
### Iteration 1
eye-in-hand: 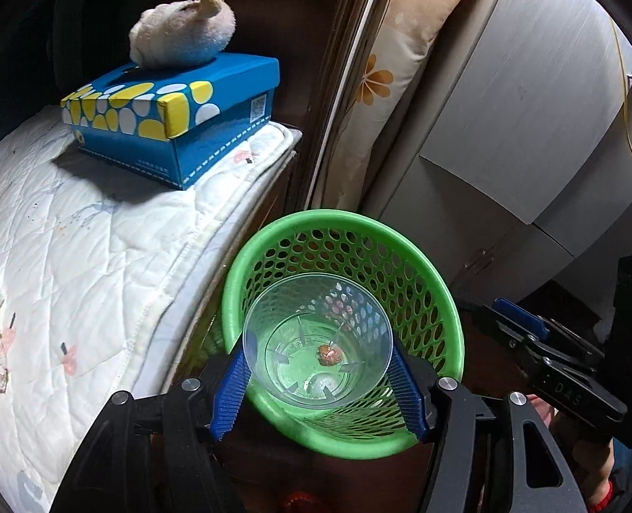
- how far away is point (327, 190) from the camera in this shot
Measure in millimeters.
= 801

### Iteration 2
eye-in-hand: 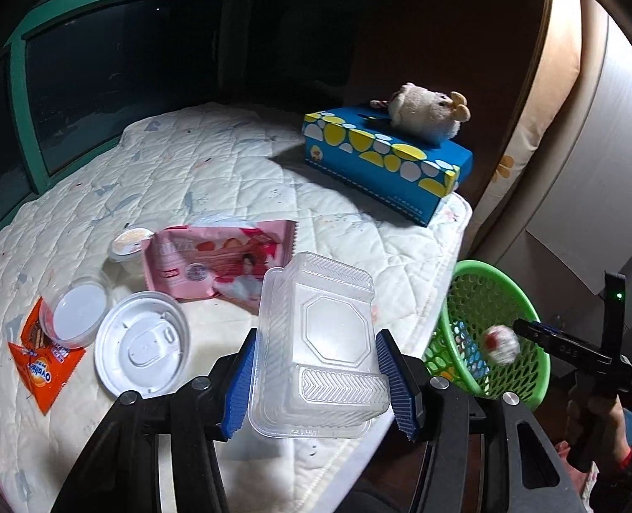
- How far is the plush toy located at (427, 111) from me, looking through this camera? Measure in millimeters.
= 268
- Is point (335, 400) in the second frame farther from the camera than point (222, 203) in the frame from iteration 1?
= Nope
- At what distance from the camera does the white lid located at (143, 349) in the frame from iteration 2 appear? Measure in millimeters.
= 171
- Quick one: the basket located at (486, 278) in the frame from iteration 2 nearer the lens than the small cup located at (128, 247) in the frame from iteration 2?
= Nope
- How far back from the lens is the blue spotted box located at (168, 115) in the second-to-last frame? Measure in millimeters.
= 130
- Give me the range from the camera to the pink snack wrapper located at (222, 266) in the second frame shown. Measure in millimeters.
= 204
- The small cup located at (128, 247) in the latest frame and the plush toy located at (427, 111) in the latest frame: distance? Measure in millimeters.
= 370
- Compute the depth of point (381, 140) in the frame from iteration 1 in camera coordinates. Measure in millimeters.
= 708
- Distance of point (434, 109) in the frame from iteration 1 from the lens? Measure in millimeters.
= 437
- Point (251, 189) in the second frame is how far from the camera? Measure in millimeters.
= 334
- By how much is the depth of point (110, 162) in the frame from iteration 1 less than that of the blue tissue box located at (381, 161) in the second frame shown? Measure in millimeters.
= 100
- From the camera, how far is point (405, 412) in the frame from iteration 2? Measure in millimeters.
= 70
